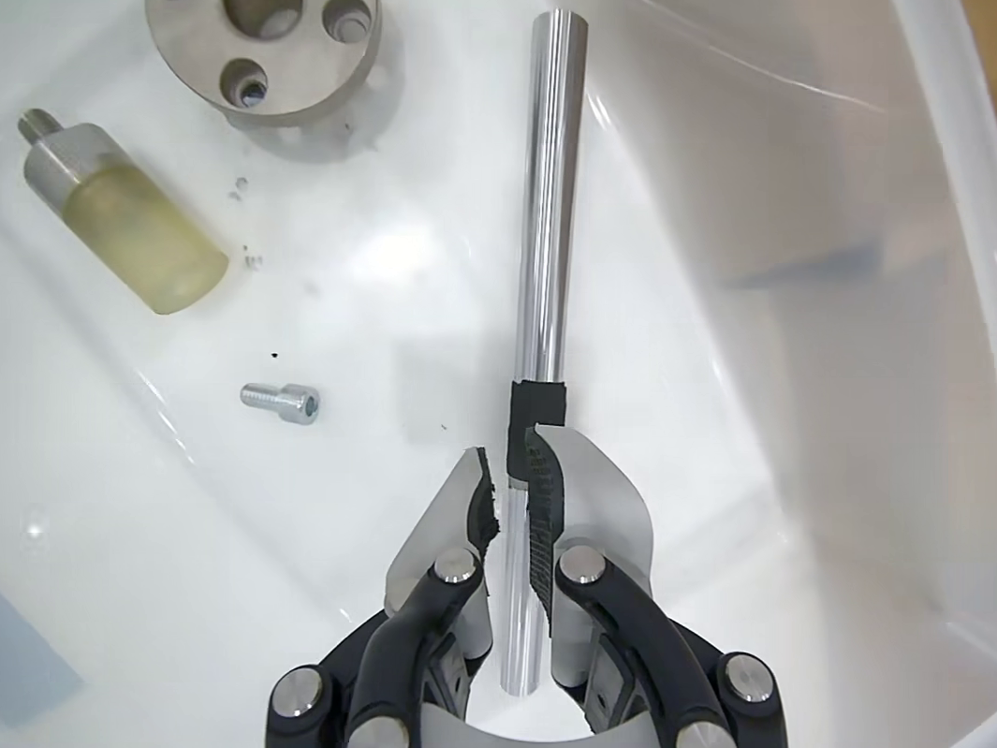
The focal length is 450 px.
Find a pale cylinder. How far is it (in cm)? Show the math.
Location: (130, 223)
Edges: (80, 239), (146, 174)
Size in pixels = sqrt((146 - 80)**2 + (239 - 174)**2) = 93 px
Actual size ~ 2.5 cm
Distance = focal length * actual size / size in pixels = 450 * 2.5 / 93 = 12.1 cm
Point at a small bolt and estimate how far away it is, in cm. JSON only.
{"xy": [284, 401], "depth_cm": 14.5}
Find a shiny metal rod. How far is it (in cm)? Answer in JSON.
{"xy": [551, 198], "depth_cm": 14.0}
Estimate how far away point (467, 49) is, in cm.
13.2
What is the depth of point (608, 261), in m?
0.16
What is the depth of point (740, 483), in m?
0.19
